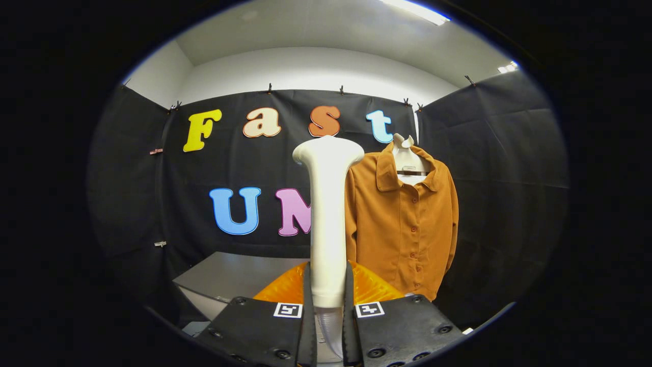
- which nearer the surface at (x=369, y=116) or the surface at (x=348, y=214): The surface at (x=348, y=214)
- range to the surface at (x=285, y=143): 35.7 in
- measured distance the surface at (x=381, y=290) to the surface at (x=406, y=104): 59.3 in
- d(the surface at (x=211, y=224), the surface at (x=348, y=214)): 33.6 in
- closer one (the surface at (x=406, y=104), the surface at (x=211, y=224)): The surface at (x=211, y=224)
- sensor-to-surface at (x=381, y=290) distance: 3.2 in
